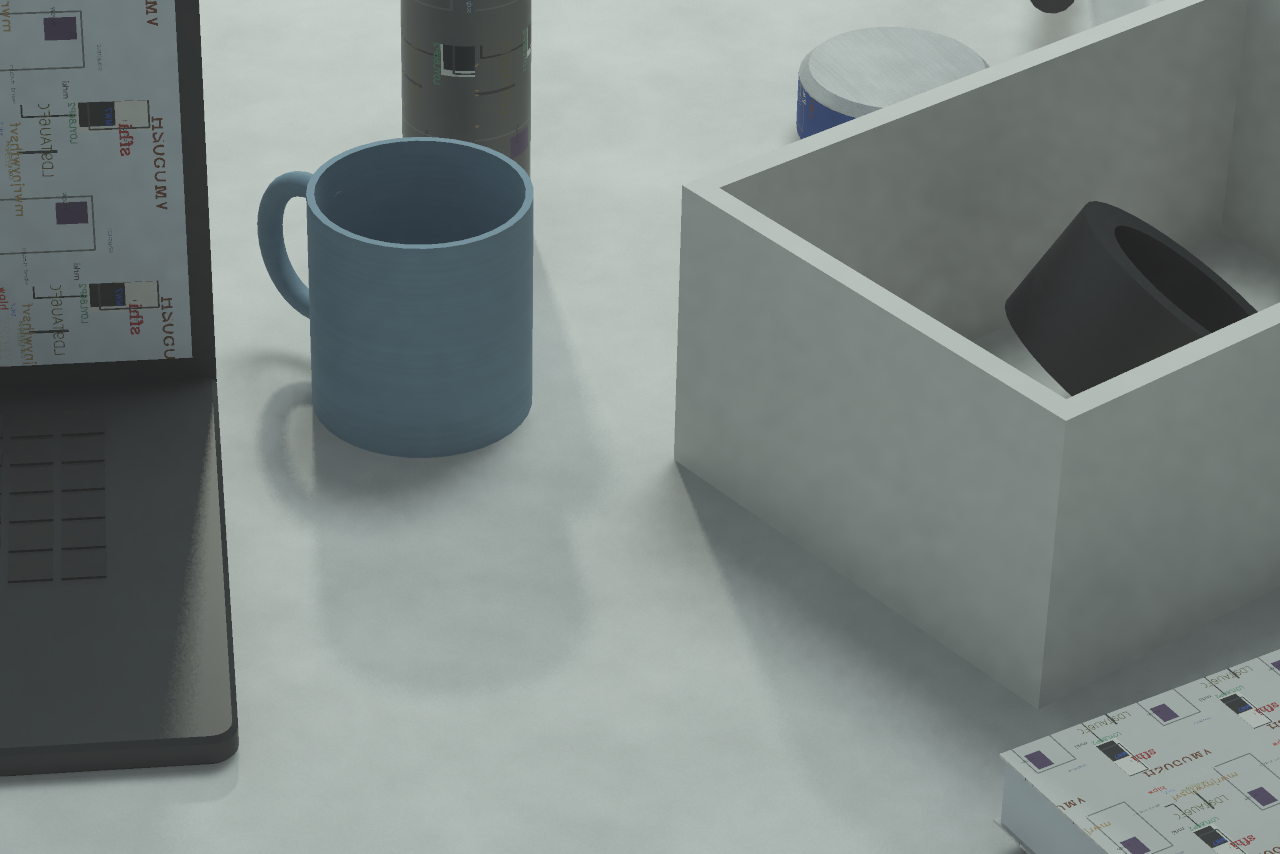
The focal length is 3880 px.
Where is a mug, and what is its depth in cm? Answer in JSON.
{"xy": [407, 308], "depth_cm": 144.6}
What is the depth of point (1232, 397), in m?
1.348
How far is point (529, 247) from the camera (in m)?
1.469
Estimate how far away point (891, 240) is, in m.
1.496
